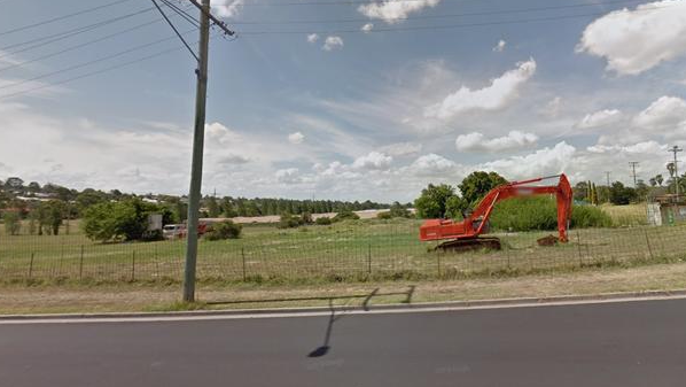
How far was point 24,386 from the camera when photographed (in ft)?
16.5

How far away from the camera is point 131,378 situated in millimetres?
5170

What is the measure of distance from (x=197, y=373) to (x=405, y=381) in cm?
279

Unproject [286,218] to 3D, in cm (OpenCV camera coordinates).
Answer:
(-1102, 494, 7501)

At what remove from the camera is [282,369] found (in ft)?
17.1

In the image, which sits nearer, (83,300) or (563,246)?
(83,300)

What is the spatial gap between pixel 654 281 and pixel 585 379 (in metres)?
6.75

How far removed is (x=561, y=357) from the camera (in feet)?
16.8

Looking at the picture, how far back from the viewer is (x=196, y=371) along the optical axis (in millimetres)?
5308

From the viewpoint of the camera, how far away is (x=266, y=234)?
49666 millimetres

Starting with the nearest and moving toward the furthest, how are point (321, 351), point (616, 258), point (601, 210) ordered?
point (321, 351)
point (616, 258)
point (601, 210)

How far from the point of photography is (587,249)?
684 inches

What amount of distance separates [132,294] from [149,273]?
18.8 ft

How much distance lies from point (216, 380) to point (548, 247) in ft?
60.0

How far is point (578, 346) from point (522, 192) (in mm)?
14166

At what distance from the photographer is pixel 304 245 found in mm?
30501

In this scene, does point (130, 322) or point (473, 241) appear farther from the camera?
point (473, 241)

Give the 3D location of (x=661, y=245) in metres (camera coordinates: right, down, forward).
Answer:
(14.35, 2.34, 17.55)

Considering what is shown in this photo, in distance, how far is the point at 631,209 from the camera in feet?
148

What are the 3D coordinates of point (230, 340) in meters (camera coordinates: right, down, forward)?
(-1.98, 2.57, 6.74)

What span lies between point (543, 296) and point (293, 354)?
5776 millimetres

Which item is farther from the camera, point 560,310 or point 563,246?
point 563,246

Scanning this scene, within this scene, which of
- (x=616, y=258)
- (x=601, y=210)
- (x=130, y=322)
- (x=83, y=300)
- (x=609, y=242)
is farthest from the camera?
(x=601, y=210)
